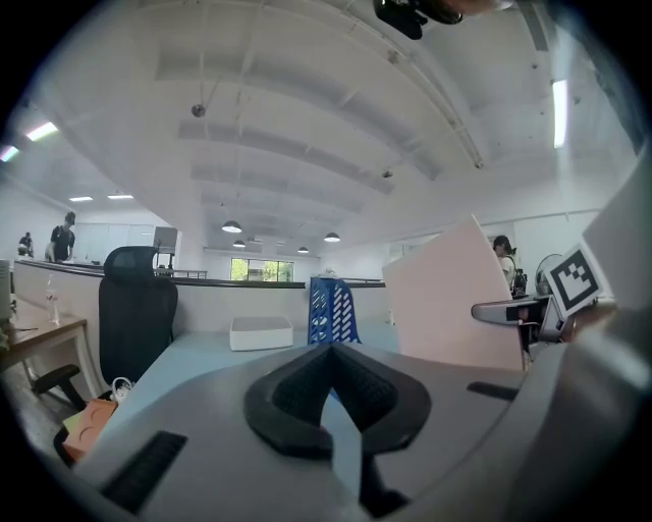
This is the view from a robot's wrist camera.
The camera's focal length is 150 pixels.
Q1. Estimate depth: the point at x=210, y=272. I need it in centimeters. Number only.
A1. 523.3

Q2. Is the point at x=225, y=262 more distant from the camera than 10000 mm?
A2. no

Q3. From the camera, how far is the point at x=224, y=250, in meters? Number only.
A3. 5.391

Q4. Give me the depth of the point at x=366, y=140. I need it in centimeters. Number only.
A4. 245.5

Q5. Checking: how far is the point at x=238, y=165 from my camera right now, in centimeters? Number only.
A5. 314.1

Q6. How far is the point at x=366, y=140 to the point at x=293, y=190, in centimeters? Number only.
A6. 245.1

